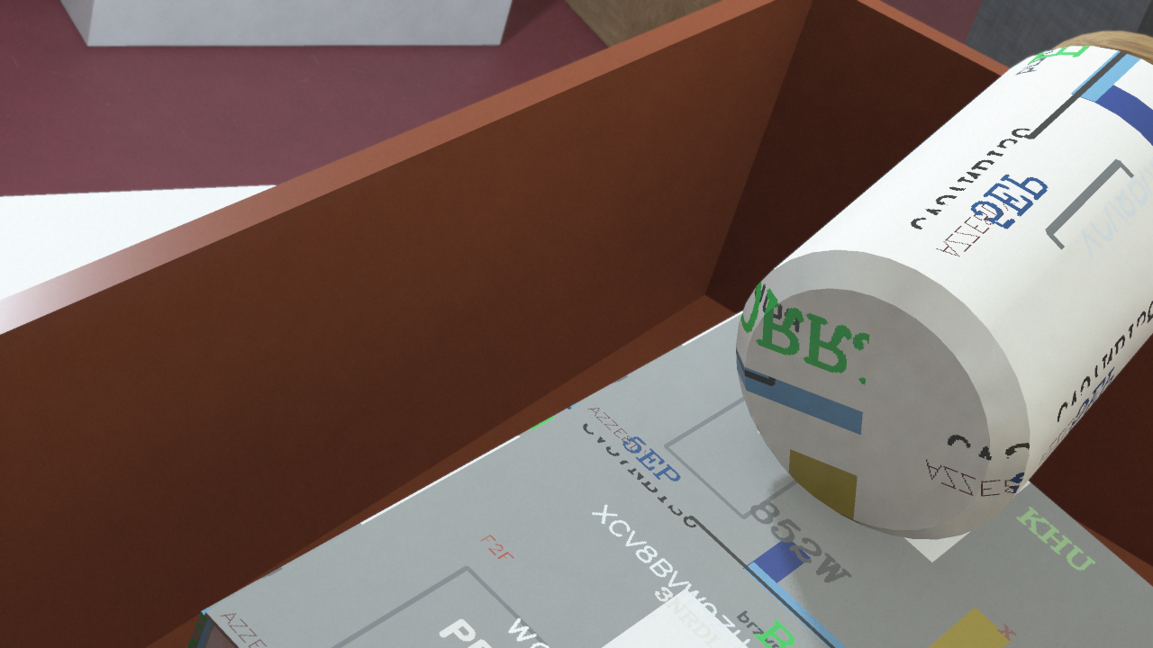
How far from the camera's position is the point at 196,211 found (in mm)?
629

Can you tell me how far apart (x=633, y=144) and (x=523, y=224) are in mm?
49

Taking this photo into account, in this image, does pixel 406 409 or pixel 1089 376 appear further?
pixel 406 409

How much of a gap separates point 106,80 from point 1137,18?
1.11 m

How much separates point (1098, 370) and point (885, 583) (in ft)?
0.22

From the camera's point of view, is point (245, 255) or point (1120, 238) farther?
point (1120, 238)

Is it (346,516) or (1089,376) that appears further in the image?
(346,516)

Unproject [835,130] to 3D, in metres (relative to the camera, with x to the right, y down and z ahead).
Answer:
(0.080, -0.060, 0.615)

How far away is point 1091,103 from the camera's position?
46.5 centimetres

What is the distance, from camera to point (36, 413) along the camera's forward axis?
0.38 m

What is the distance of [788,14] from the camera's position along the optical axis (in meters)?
0.59

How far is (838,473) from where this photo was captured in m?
0.44

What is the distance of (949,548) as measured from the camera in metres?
0.46

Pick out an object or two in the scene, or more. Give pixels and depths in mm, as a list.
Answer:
- jar [966, 299]: 403 mm

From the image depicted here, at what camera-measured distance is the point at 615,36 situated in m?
2.58

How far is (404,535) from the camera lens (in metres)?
0.40

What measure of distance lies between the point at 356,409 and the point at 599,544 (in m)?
0.10

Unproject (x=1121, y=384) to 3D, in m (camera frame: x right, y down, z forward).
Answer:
(0.161, 0.018, 0.590)
